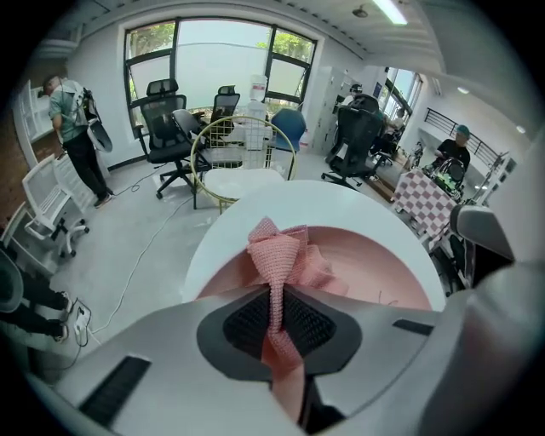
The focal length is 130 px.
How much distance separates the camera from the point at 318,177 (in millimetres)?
1840

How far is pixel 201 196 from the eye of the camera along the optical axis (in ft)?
3.94

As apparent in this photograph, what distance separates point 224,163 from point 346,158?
1.16 m

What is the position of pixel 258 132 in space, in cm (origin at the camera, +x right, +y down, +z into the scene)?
(-27.0, -151.5, 199.3)

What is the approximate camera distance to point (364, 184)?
6.559 feet

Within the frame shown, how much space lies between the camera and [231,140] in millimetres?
2082

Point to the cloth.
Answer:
[277,251]

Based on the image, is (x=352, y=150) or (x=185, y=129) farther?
(x=352, y=150)

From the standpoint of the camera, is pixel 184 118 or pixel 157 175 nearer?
pixel 184 118

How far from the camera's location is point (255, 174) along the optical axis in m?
0.69

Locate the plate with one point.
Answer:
(384, 277)

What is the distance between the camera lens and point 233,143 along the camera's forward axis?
6.961ft

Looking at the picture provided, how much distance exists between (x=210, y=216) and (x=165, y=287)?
64.5 centimetres

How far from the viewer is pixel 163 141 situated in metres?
1.02

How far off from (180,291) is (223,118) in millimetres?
1055

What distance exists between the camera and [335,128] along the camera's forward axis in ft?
7.12

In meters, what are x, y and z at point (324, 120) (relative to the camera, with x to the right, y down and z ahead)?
(0.979, -1.896, 2.024)

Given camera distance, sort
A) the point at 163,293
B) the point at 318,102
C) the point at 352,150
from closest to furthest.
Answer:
the point at 163,293 → the point at 352,150 → the point at 318,102

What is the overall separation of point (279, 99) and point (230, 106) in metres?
1.20

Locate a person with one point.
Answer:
(73, 128)
